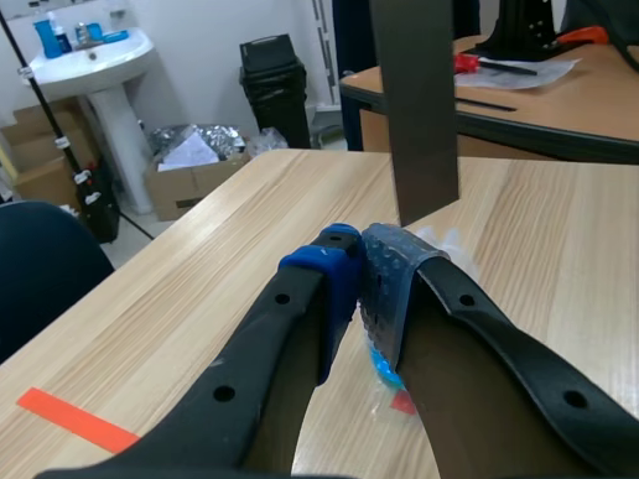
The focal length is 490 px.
Tell me how far into the scene the point at (629,171) sits, measured from the camera. I need it in m.
Approx. 0.58 metres.
How far do you reckon the point at (629,171) is from the point at (595,133)? I need it in m.
Approx. 0.08 metres.
How far into the scene is the point at (176,105), counting from the camera? I need it in m.
Approx. 2.53 metres.
What is the true 3D distance from the point at (595,150) to the point at (176,105)? I need it in m.
Approx. 2.27 metres.
For this image, is the point at (595,133) less than 0.82 metres away from the camera?
Yes.
